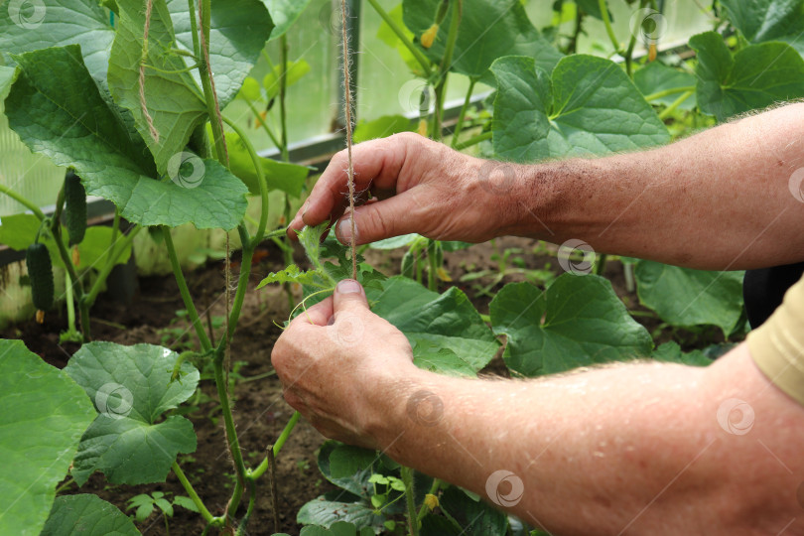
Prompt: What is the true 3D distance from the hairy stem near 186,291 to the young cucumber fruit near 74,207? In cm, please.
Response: 13.4 cm

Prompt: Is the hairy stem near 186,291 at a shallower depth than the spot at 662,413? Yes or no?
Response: no

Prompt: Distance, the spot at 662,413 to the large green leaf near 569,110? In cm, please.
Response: 49.0 cm

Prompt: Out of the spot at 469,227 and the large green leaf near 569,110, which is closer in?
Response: the spot at 469,227

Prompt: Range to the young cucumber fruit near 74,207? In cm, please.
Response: 98.3 cm

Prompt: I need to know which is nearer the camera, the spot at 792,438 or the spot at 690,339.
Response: the spot at 792,438

